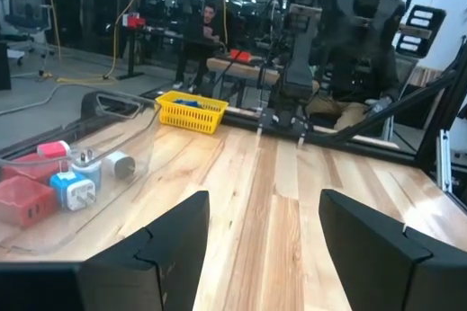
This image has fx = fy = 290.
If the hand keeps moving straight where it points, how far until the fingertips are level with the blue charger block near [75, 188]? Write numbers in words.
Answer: twenty centimetres
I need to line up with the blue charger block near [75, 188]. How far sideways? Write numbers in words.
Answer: left twenty-one centimetres
